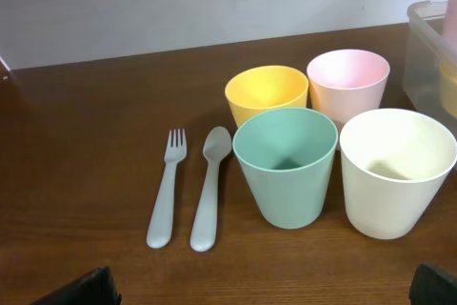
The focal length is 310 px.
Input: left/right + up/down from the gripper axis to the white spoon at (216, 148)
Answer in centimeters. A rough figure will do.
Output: left 6, then down 6
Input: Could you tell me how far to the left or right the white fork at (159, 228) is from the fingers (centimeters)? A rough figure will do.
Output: left 10
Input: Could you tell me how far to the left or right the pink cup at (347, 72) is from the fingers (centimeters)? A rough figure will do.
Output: right 8
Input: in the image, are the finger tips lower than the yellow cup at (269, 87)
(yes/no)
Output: Yes.
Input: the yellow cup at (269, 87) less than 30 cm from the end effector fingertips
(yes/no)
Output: Yes.
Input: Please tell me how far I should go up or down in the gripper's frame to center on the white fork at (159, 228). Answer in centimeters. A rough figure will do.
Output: down 10
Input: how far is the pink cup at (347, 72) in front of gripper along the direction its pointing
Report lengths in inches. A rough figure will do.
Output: 10
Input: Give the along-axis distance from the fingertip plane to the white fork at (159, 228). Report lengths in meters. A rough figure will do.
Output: 0.16
